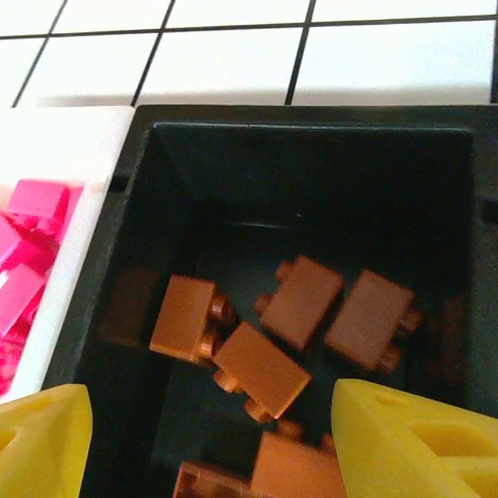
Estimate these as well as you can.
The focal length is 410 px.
end effector lateral offset to the black container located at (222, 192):
0.7 cm right
remaining stroke from the fingertips to the black container:
10.6 cm
up/down move to align with the black container (tool frame):
1.6 cm up
